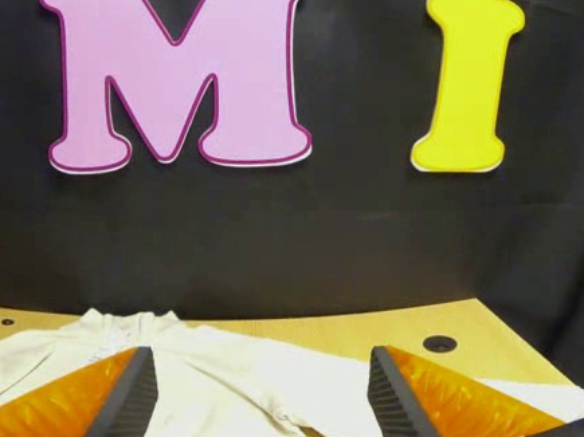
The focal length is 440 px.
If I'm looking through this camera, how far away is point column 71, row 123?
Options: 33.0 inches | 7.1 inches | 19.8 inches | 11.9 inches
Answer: 19.8 inches
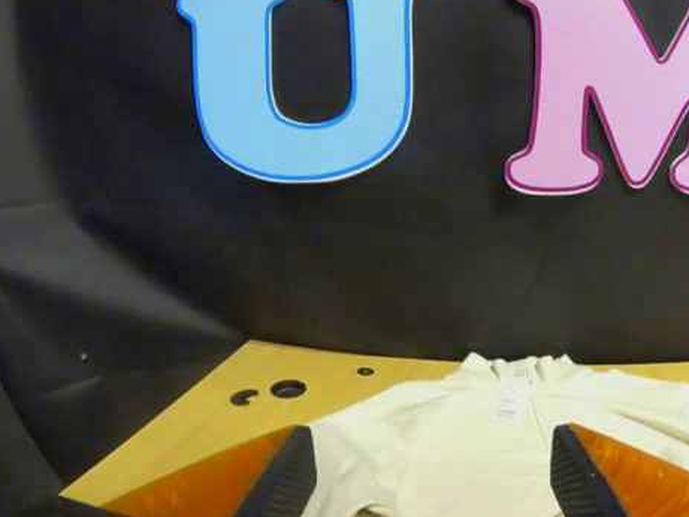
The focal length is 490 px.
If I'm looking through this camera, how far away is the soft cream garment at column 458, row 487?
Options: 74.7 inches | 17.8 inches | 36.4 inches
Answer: 17.8 inches
